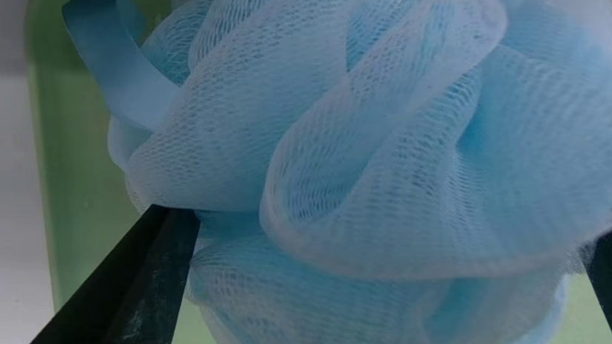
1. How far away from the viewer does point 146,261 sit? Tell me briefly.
I'd estimate 9.0 centimetres.
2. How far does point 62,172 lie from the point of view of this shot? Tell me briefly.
Somewhere near 19.6 centimetres.
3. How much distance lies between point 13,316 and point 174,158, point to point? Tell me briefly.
It comes to 15.3 centimetres.
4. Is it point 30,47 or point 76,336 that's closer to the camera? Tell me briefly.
Pretty sure it's point 76,336.
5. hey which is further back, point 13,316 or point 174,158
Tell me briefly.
The more distant is point 13,316.
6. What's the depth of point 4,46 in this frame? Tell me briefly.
The depth is 19.3 centimetres.
